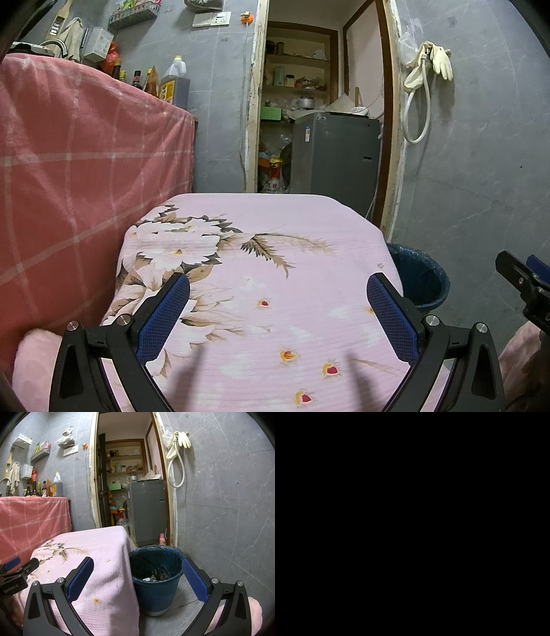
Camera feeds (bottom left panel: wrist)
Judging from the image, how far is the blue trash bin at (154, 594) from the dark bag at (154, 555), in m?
0.226 m

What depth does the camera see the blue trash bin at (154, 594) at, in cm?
33.9 cm

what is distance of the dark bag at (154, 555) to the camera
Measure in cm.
53.5 cm

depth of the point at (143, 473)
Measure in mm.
2010 mm

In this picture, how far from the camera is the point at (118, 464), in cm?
191.1 cm

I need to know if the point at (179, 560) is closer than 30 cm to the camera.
No

